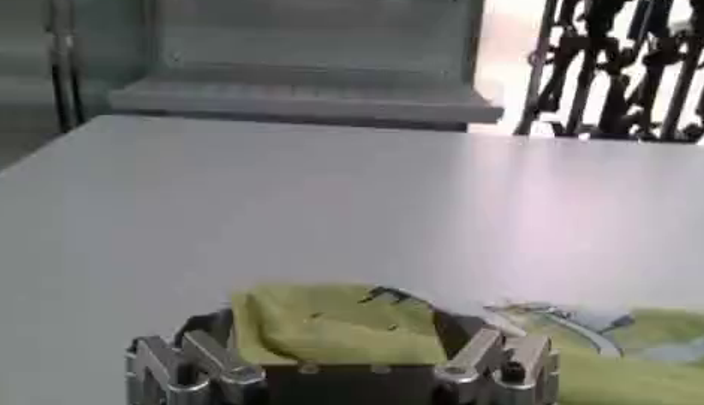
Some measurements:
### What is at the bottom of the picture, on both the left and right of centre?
Your gripper's metal fingers

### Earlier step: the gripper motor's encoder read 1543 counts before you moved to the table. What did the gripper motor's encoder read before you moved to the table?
1543 counts

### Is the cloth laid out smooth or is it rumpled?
Rumpled

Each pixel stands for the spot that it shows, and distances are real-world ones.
### Next, the distance between the spot at x=680, y=389 and the spot at x=123, y=139.
approx 58cm

### Which is closer to the camera if you compare the spot at x=220, y=127 and the spot at x=586, y=126?
The spot at x=220, y=127, by the look of it.

### Estimate how far from the lens the green cloth at pixel x=618, y=384 is.
About 24cm.

### dist the green cloth at pixel x=618, y=384 to the spot at x=220, y=127?
~55cm

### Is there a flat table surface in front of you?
Yes, a pale flat tabletop is in front of you.

